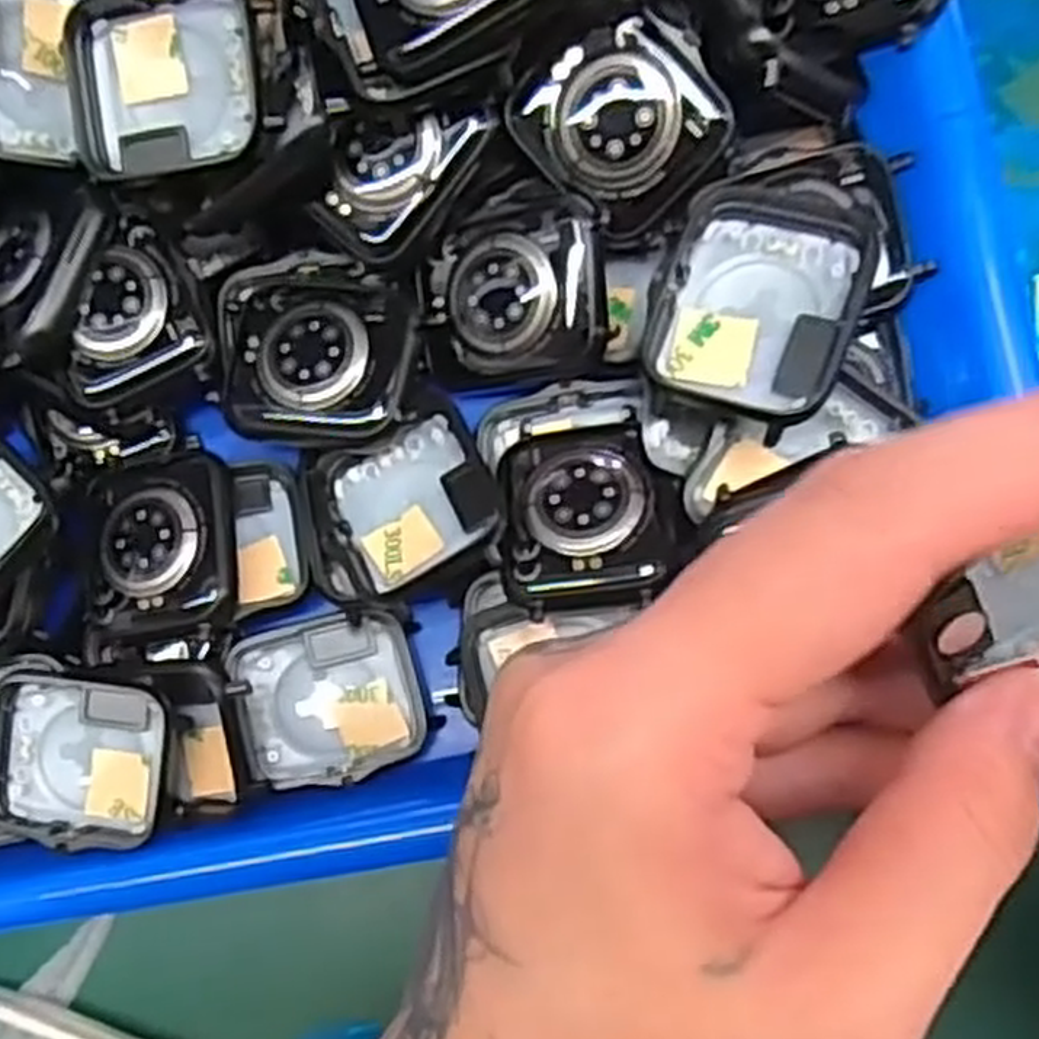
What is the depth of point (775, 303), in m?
0.215
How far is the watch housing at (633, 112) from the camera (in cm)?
22.8
